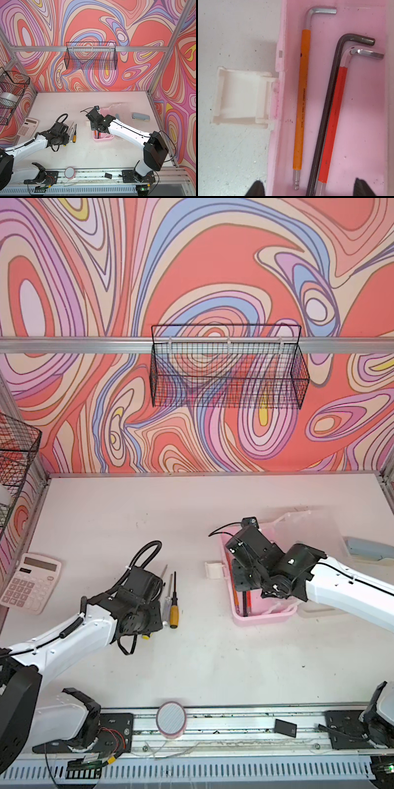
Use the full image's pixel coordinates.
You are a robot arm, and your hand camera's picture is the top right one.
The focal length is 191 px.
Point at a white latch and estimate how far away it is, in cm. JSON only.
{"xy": [243, 101], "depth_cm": 17.8}
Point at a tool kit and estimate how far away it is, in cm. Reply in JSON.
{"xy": [283, 36], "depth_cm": 18.0}
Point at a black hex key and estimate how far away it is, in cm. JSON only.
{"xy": [325, 125], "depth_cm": 22.9}
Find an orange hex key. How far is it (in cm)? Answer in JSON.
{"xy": [301, 101], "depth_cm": 23.1}
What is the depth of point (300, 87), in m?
0.23
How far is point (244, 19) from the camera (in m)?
0.26
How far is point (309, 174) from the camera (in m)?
0.23
